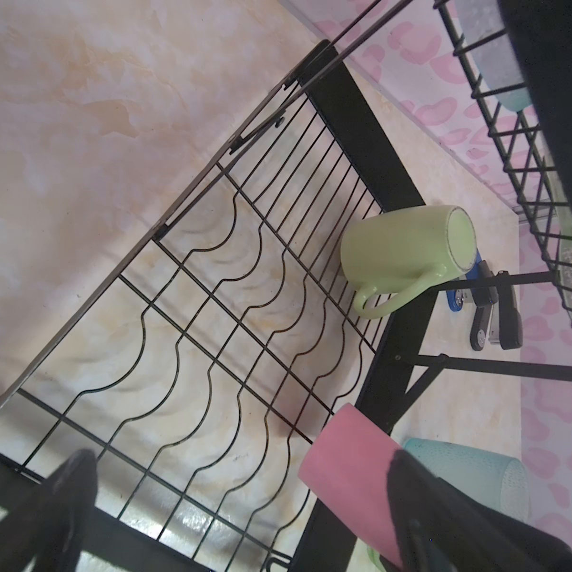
Is the pale-green mug's pixel x-coordinate greater than half the image width?
1) no
2) yes
-> 2)
Suppose the pale-green mug gets nudged to the right in the picture; would it end up more centred?
1) no
2) yes
-> 1)
